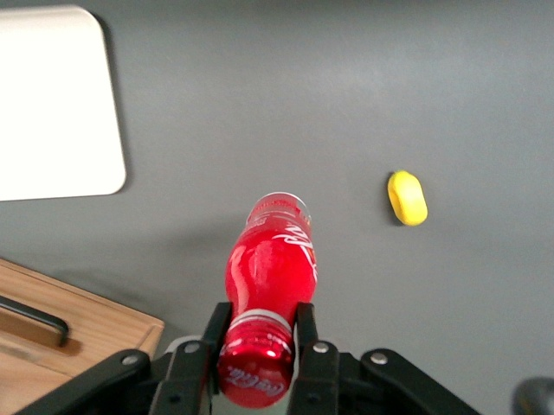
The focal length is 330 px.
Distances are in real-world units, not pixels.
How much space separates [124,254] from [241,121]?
0.958 feet

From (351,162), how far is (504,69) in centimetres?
26.6

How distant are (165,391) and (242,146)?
0.458 m

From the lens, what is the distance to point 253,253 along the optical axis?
0.537 ft

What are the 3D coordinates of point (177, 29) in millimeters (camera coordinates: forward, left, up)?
(479, 149, 259)

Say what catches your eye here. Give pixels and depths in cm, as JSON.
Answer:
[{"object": "bottle", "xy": [270, 269], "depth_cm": 15.5}]

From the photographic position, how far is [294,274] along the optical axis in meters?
0.158

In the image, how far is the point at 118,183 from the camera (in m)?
0.523

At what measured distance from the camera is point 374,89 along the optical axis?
19.71 inches

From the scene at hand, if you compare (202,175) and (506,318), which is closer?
(202,175)

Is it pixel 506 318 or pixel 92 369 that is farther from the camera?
pixel 506 318

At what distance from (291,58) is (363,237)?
301mm

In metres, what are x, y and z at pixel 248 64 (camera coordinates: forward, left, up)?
(0.491, 0.047, 0.213)

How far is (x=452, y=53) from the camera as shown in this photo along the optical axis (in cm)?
49.1

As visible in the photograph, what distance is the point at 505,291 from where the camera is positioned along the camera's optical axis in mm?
575

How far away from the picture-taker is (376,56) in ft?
1.611

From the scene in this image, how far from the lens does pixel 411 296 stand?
1.883ft
